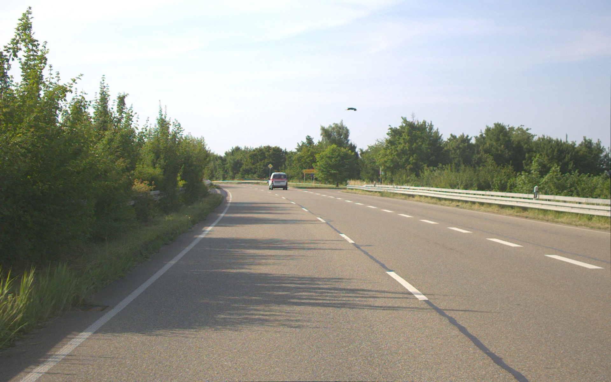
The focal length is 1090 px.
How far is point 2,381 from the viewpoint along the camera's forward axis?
8.19 metres

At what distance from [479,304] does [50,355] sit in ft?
20.1

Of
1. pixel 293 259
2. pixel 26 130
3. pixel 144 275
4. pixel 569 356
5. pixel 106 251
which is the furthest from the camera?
pixel 293 259

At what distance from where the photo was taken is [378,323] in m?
11.6

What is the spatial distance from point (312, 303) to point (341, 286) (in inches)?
85.3

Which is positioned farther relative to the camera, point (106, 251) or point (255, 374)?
point (106, 251)

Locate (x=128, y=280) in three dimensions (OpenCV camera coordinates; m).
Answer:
(-2.56, 1.35, 15.96)

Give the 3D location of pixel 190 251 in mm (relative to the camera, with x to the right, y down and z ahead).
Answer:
(-2305, 1304, 22300)

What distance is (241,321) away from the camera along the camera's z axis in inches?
463

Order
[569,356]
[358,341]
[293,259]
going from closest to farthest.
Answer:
[569,356] → [358,341] → [293,259]

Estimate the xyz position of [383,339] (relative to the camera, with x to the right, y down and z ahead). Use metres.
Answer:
(0.78, 1.46, 10.57)

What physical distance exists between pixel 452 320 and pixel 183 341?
10.3 ft

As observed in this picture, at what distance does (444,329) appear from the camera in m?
11.3

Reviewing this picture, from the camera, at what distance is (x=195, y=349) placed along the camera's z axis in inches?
389

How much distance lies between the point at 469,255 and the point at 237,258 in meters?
4.96

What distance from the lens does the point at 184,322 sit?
1160 centimetres

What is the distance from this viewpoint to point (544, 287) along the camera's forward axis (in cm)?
1579

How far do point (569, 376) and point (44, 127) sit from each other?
797 centimetres

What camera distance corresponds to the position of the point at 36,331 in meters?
10.5

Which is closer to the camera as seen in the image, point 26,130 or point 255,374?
point 255,374

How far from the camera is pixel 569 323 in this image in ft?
38.8

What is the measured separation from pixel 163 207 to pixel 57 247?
14846 millimetres

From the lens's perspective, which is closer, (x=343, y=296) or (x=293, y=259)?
(x=343, y=296)
